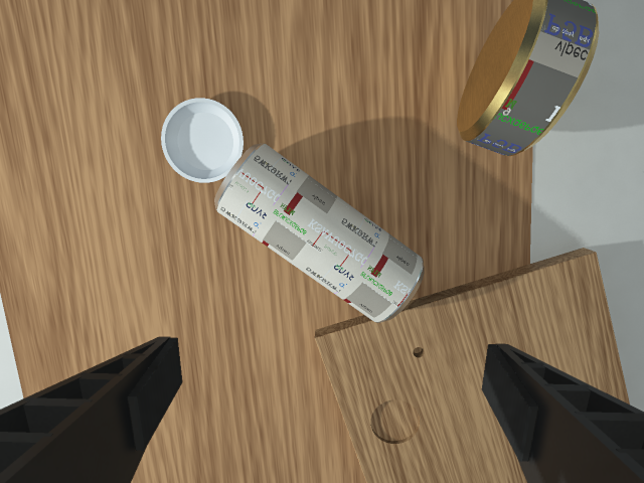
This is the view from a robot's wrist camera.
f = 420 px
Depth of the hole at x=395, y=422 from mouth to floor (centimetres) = 0.3 cm
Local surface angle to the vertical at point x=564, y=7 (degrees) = 54°
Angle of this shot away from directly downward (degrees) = 11°
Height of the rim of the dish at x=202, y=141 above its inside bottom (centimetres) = 0.8 cm
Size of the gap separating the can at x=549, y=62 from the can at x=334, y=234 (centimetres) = 7.2 cm
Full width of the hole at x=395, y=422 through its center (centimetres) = 3.6 cm
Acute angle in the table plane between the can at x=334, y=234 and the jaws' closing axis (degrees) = 35°
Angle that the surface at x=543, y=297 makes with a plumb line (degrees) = 90°
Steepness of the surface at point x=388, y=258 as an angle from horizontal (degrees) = 37°
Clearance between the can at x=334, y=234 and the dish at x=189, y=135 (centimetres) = 0.5 cm
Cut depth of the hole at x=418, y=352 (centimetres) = 0.7 cm
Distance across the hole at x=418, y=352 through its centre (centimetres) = 0.8 cm
